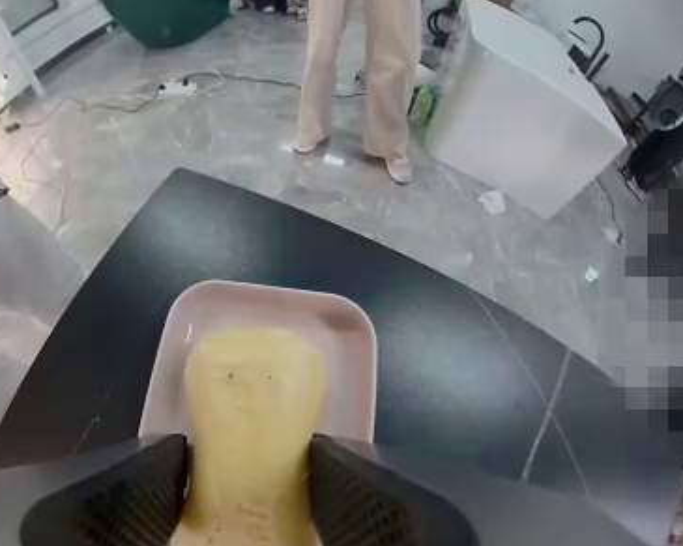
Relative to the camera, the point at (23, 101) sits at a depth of 1.1 m.
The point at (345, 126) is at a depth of 1.5 m.
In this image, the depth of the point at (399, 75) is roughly 1.0 m.
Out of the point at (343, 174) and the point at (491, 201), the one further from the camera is the point at (491, 201).
